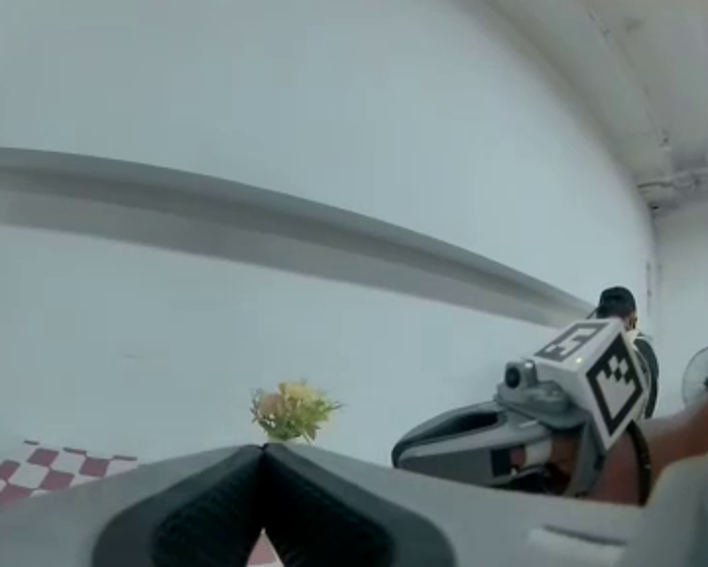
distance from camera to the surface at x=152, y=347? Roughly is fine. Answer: 61 centimetres
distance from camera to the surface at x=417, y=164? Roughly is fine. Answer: 90 centimetres
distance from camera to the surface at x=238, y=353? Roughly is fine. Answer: 74 centimetres
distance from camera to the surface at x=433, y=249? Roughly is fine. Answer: 101 centimetres
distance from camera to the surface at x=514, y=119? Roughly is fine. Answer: 128 centimetres
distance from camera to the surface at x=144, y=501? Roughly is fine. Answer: 5 centimetres
